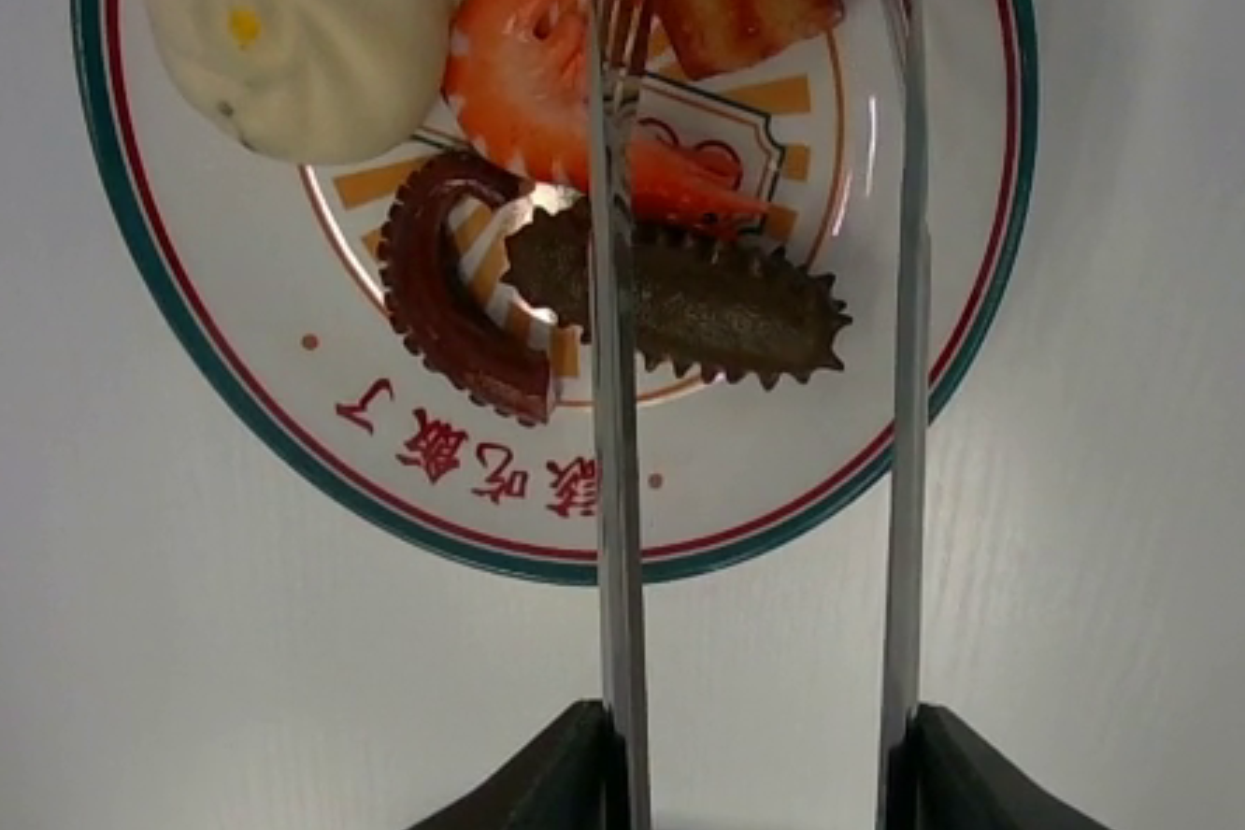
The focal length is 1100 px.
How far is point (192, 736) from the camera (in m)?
0.34
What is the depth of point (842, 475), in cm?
24.5
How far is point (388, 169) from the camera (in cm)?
24.5
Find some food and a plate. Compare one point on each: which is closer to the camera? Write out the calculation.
Food: at (295, 9), depth ≈ 19.9 cm
Plate: at (250, 248), depth ≈ 25.3 cm
Compare the depths: 19.9 < 25.3
Answer: food
